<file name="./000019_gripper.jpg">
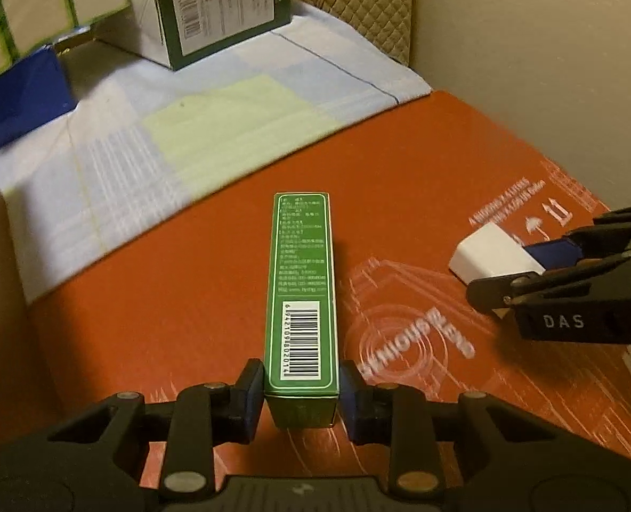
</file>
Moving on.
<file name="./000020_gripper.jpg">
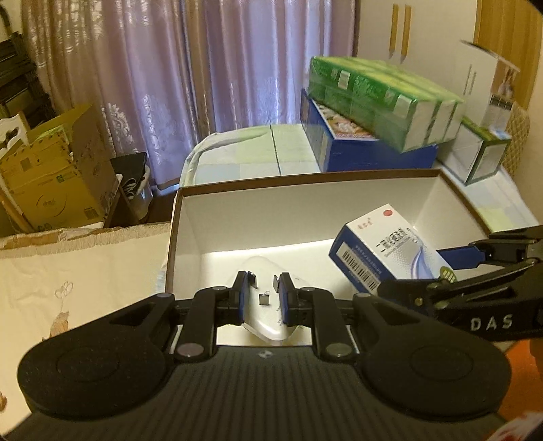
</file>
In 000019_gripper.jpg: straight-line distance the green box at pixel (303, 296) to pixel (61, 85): 395 millimeters
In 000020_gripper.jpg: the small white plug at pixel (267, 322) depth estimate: 129 millimeters
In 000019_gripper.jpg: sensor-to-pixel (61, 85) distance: 349 millimeters
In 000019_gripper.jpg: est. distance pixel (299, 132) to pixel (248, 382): 263 millimeters
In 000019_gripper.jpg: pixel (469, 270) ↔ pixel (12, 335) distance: 276 millimeters
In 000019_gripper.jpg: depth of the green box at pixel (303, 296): 163 millimeters
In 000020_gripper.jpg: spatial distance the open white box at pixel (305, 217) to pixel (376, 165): 203 millimeters
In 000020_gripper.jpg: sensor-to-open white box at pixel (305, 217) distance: 310 millimeters
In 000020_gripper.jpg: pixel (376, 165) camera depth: 415 millimeters
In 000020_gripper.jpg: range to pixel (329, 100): 457 millimeters
